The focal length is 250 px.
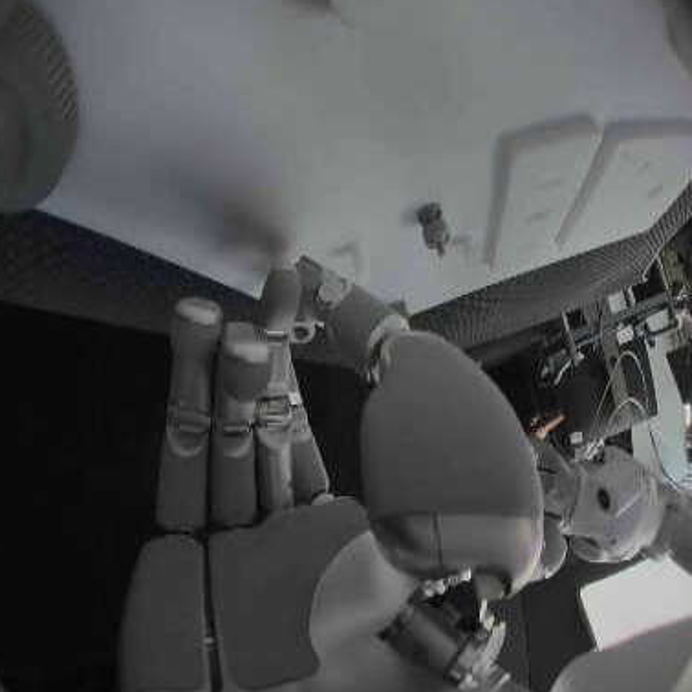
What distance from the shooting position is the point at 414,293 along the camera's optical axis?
0.710 feet

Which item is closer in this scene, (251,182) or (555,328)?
(251,182)

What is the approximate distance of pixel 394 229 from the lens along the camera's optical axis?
0.130m

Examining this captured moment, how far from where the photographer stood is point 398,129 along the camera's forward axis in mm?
76

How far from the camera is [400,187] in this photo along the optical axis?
102 mm

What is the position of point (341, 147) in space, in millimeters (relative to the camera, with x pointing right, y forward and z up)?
(-1, 80, 58)

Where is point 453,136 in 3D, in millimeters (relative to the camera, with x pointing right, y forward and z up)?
(42, 79, 66)

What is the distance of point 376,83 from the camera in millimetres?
60

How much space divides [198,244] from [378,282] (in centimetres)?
12.5

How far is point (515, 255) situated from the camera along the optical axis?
0.173 metres

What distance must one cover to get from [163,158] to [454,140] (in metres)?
0.108

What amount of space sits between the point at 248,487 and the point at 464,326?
38.1cm

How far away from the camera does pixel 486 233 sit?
0.469ft

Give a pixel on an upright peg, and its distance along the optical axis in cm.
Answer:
(432, 222), 11.6 cm

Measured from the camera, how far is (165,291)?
130 mm

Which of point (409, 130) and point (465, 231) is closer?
point (409, 130)

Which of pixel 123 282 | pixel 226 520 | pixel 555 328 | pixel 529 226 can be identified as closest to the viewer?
pixel 226 520
